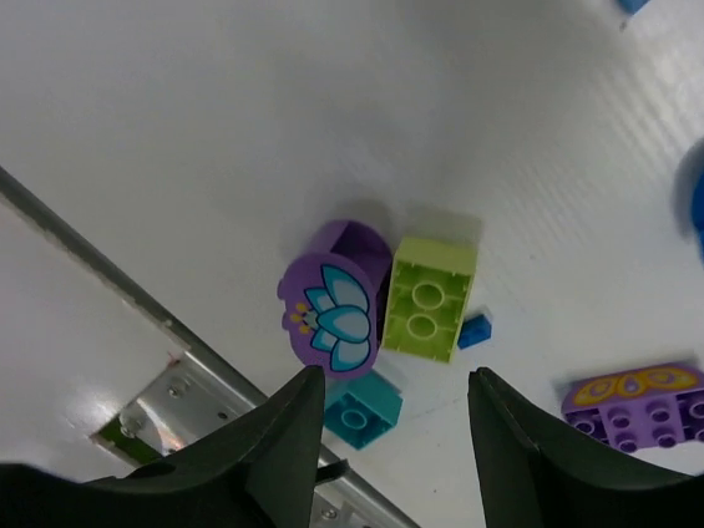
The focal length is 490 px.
What displacement of the purple brick at pixel x=659, y=405, in camera-frame left/right, up/down and forward/back, would make it coincide with the lime green lego at pixel x=432, y=270? Report lengths in centimetres. Answer: left 9.6 centimeters, up 5.6 centimeters, back 1.1 centimeters
Is a finger opening of 7 centimeters too small for the lime green lego at pixel x=432, y=270? Answer: no
